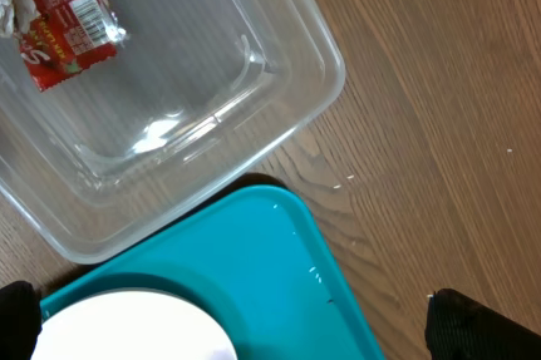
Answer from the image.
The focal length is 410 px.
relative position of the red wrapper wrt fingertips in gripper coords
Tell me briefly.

It's 10.3 centimeters left, 3.0 centimeters up and 19.9 centimeters forward.

